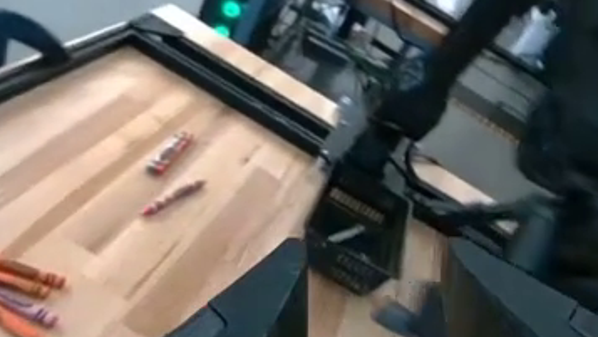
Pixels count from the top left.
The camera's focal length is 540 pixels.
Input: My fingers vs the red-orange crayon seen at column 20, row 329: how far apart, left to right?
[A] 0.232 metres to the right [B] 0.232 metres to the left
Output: B
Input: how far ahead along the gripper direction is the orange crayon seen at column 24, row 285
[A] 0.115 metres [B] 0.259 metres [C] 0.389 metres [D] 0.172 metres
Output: B
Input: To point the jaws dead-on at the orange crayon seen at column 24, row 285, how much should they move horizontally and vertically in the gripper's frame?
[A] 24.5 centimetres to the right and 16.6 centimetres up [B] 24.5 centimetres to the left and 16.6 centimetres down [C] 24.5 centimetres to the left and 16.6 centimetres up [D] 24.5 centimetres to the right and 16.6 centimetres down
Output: B
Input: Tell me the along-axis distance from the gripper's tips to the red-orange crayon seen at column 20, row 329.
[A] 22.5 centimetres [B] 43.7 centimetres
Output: A
